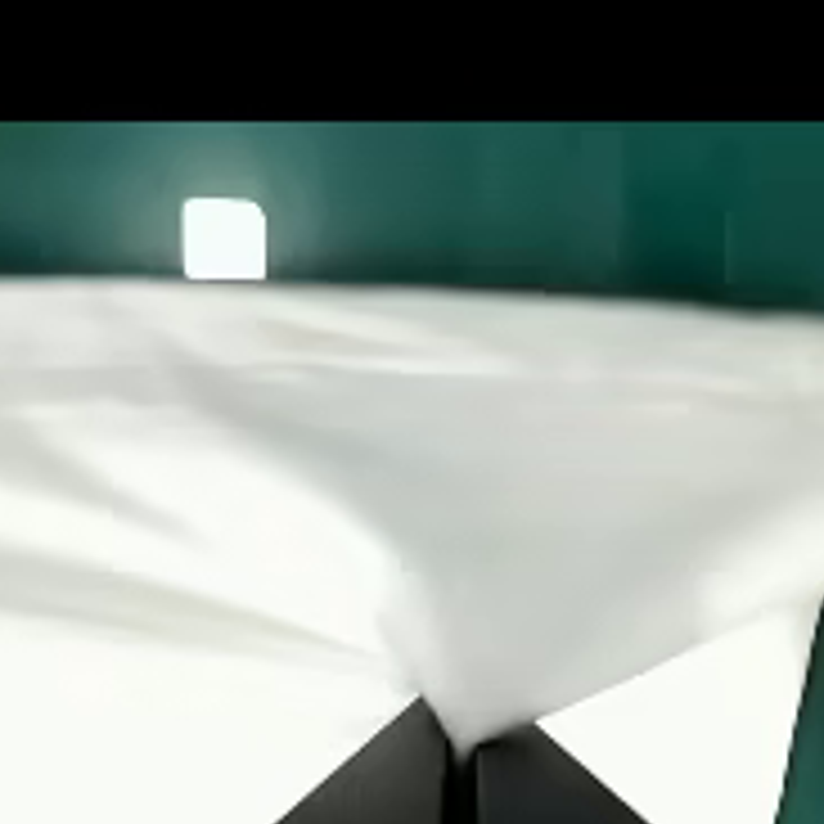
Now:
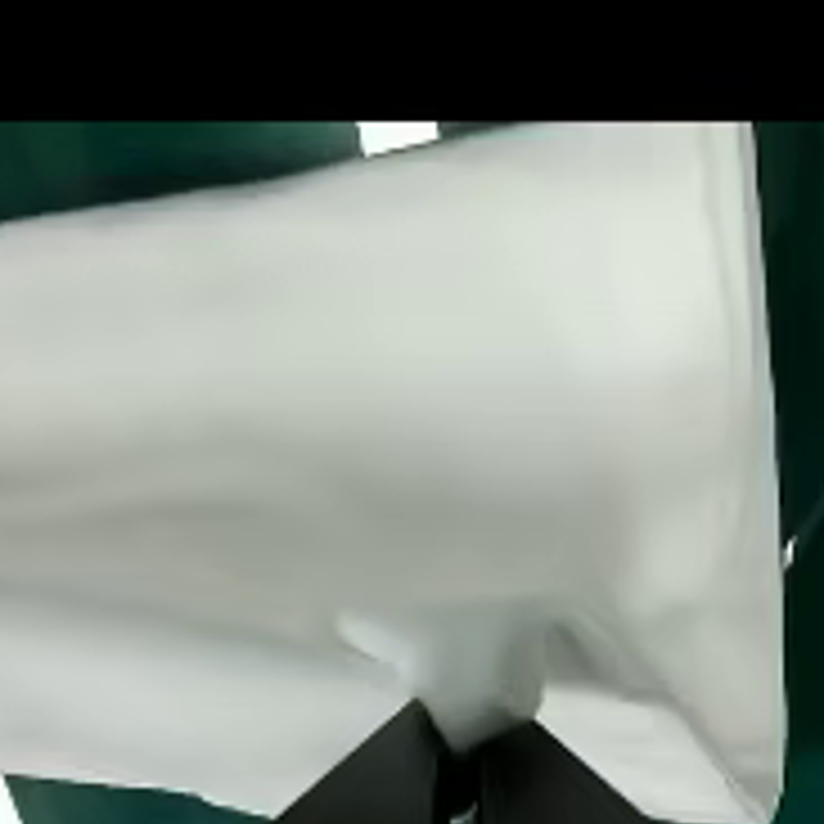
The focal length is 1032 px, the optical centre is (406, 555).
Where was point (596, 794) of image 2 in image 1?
on the gripper
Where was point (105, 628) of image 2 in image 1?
out of view
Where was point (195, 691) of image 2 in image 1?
out of view
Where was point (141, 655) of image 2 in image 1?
out of view
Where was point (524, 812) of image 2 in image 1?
on the gripper
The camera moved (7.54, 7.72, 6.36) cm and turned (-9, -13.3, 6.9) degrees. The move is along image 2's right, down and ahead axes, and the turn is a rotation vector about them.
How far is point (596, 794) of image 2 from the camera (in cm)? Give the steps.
Same point in image 1: it moves with the camera, so can't triangulate
Depth ≈ 12.6 cm
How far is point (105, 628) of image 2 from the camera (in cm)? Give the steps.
Same point in image 1: out of view, so can't triangulate
Depth ≈ 24.7 cm
